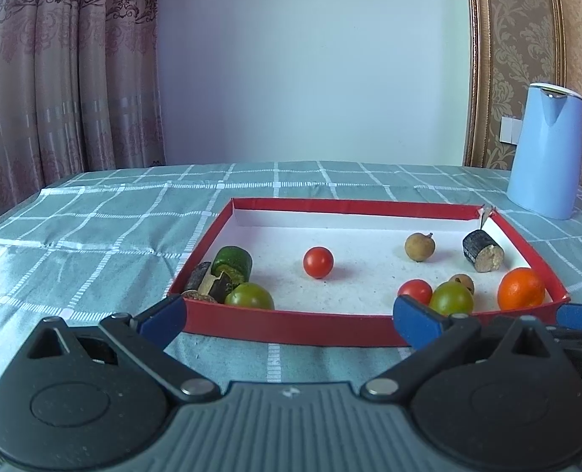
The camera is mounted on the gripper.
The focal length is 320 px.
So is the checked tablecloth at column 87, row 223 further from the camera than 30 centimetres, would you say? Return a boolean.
true
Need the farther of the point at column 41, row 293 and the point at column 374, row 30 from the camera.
the point at column 374, row 30
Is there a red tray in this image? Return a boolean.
true
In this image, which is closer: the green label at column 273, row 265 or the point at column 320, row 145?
This photo doesn't show any green label.
